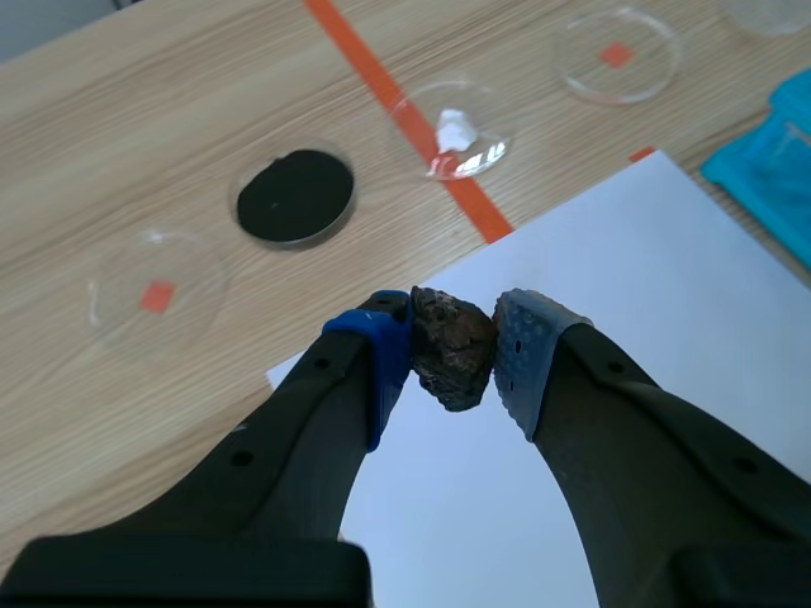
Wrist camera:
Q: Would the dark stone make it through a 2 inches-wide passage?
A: Yes
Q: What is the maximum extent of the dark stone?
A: 1.3 inches
